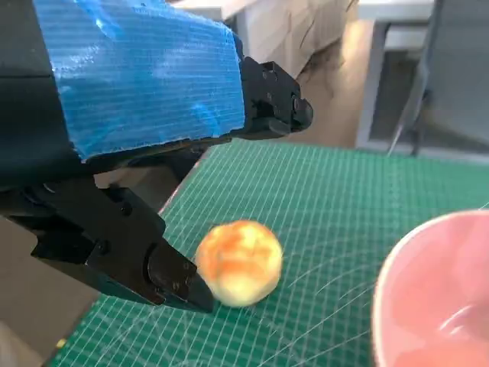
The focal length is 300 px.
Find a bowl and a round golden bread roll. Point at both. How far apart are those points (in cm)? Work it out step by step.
Bowl: at (436, 298), depth ≈ 21.2 cm
Round golden bread roll: at (238, 262), depth ≈ 24.6 cm
Offset in the image plane ≈ 14.3 cm
Depth offset = 24.6 - 21.2 = 3.4 cm
Total distance = √(offset in the image plane² + depth offset²) = √(14.3² + 3.4²) = 14.7 cm
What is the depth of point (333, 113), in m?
1.937
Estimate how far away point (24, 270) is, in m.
1.255
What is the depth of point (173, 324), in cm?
25.7
